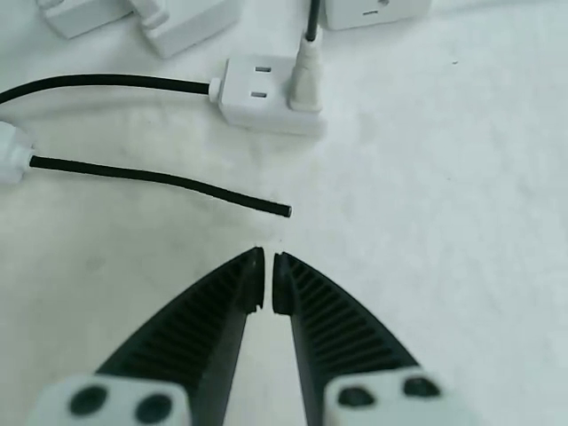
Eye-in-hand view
[request] Which is more close to camera, the white plug at (307, 73) or the white socket at (252, 99)?
[A] the white plug
[B] the white socket
[reply] A
[request] Depth of the spot at pixel (435, 258) from the viewer?
[A] 18 cm
[B] 10 cm
[reply] A
[request] does the camera sit more than 9.2 cm from the spot at pixel (109, 182)
[A] Yes
[B] No
[reply] A
[request] Looking at this photo, what's the depth of the spot at pixel (421, 243)?
[A] 83 cm
[B] 38 cm
[C] 18 cm
[reply] C
[request] I'm trying to figure out if the spot at pixel (224, 58) or the spot at pixel (160, 320) is closer to the camera. Which?
[A] the spot at pixel (160, 320)
[B] the spot at pixel (224, 58)
[reply] A
